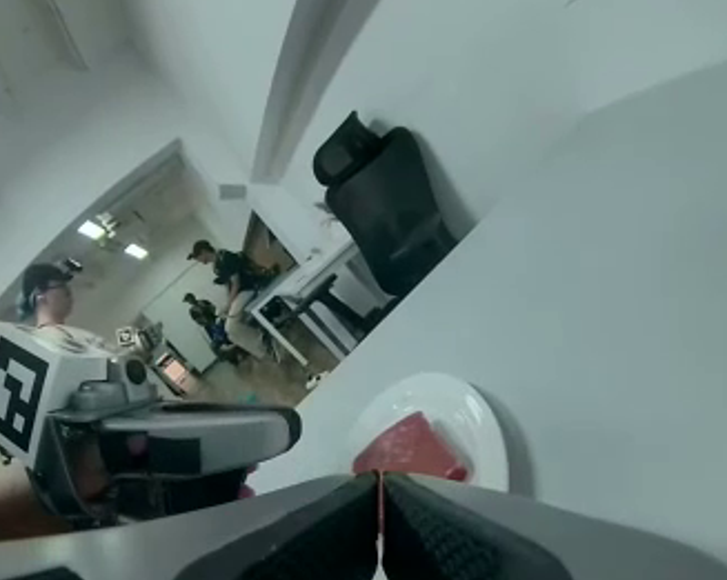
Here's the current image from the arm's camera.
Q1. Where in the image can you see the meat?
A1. (x=412, y=452)

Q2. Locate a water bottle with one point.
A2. I don't see the water bottle anywhere in the frame.

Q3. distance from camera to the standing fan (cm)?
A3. I don't see a standing fan.

